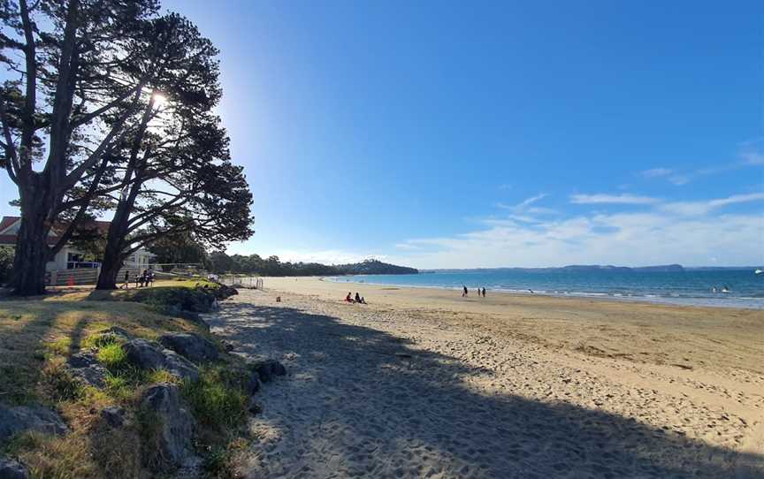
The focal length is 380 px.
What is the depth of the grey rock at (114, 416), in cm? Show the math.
Edges: (100, 414), (124, 414)
Real size ≈ 24.6 cm
Size in the image = 124 − 100 = 24 px
Distance = focal length × real size ÷ size in the image = 380 × 24.6 ÷ 24 = 389.5 cm
